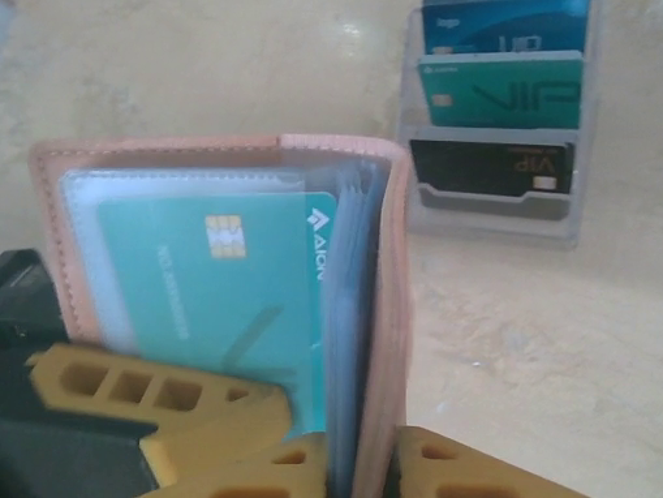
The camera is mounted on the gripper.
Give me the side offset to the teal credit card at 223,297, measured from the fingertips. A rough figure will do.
4 cm left.

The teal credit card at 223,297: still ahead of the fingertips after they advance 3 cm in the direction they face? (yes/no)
Yes.

